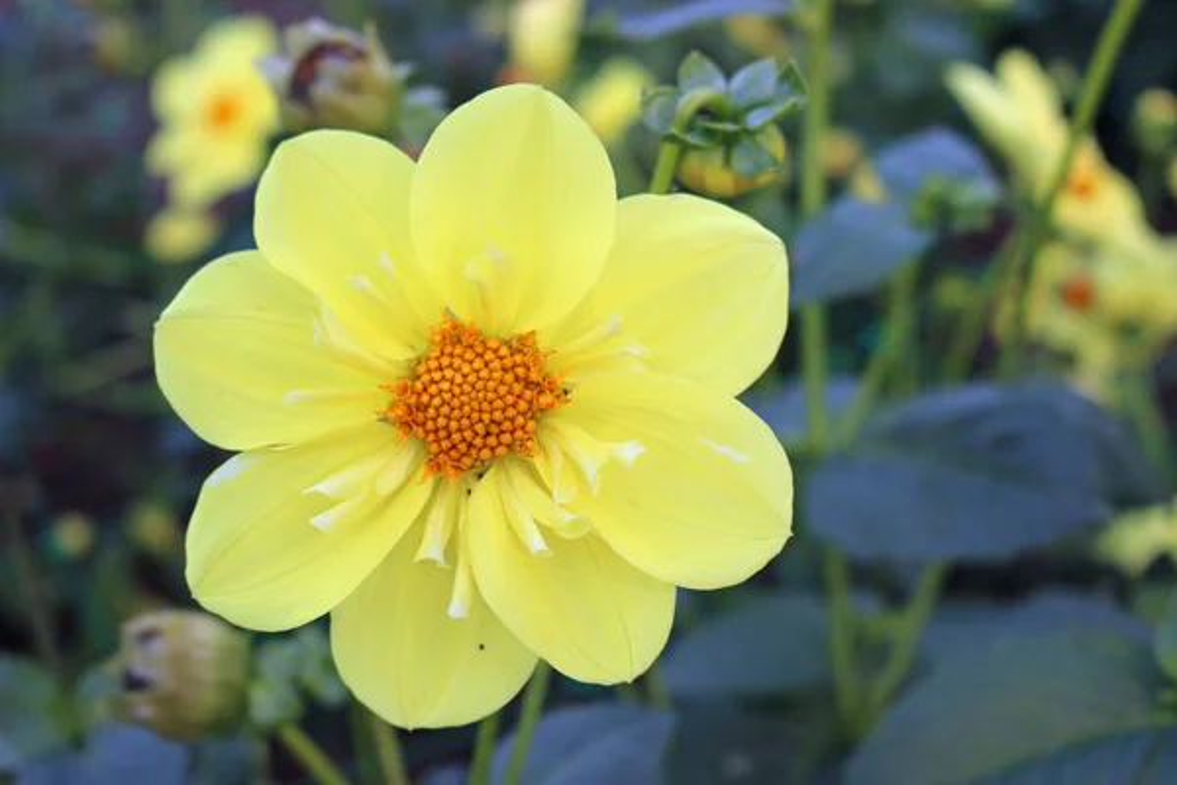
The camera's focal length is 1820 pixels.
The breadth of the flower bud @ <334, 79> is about 0.02 m.
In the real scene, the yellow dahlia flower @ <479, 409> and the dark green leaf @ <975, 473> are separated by 0.11 m, point to point.
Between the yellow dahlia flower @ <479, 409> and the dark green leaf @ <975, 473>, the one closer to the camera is the yellow dahlia flower.
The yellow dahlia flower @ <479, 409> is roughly 0.07 m across.
